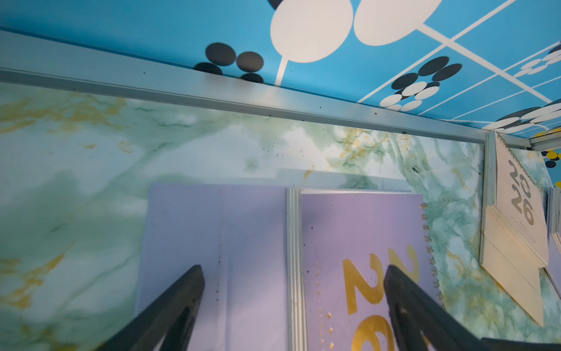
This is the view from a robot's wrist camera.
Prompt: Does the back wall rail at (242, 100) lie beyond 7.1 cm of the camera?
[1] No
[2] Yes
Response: 2

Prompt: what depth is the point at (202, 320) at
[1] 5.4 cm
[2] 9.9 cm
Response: 2

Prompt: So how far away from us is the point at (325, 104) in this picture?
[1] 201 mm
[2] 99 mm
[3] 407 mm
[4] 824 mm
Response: 1

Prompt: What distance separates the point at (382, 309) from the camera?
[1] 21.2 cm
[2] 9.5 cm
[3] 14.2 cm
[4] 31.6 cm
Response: 3

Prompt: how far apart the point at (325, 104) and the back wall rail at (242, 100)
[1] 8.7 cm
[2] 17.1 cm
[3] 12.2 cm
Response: 1

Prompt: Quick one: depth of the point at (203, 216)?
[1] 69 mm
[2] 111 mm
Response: 2

